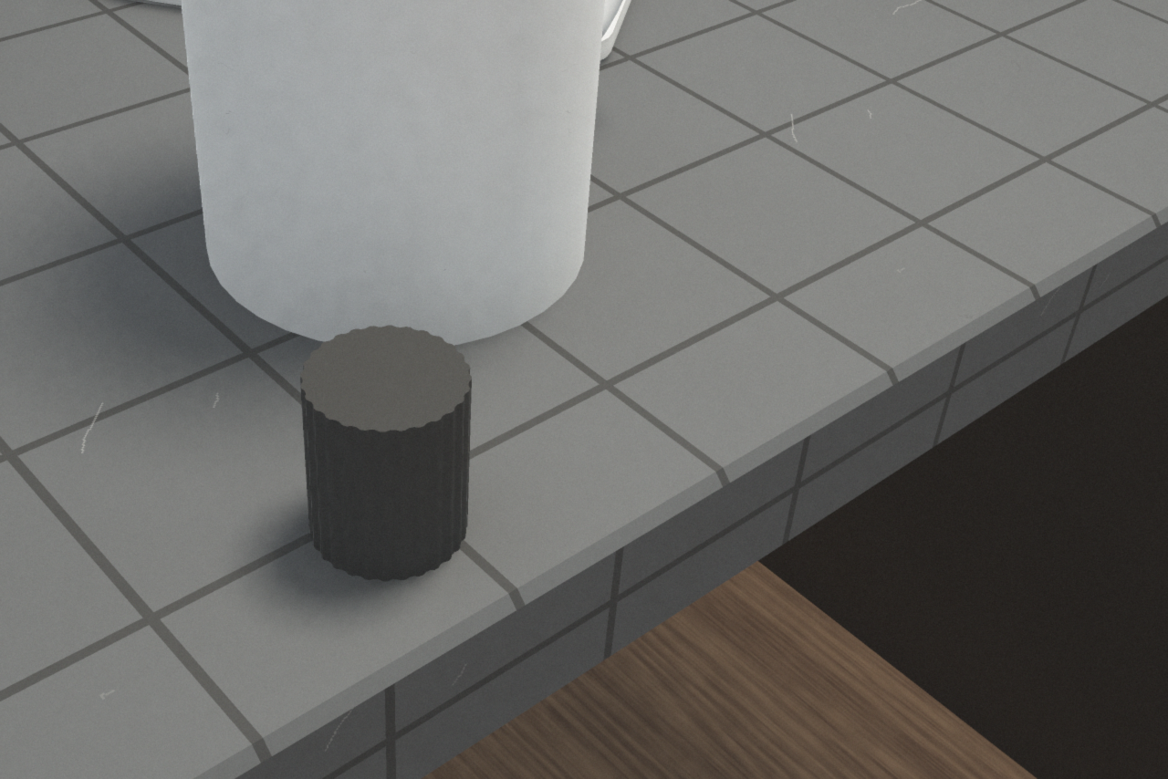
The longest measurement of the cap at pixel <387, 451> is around 4 centimeters.
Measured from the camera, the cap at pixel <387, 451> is 21 centimeters away.
